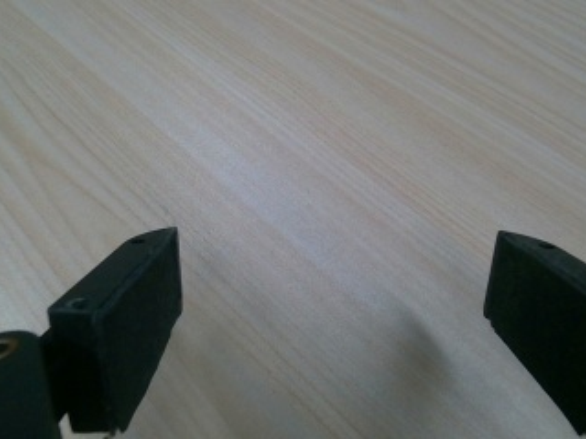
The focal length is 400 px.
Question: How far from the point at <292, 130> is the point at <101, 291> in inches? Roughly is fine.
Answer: About 4 inches

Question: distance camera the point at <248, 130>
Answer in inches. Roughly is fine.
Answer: About 6 inches

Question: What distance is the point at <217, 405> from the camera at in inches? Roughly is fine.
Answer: About 4 inches

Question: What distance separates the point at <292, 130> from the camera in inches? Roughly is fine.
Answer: About 6 inches

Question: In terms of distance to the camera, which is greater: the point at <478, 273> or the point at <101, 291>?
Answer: The point at <478, 273>

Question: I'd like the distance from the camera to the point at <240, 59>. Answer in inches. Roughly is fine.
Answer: About 7 inches

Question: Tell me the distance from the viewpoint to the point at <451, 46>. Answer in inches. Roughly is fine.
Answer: About 7 inches

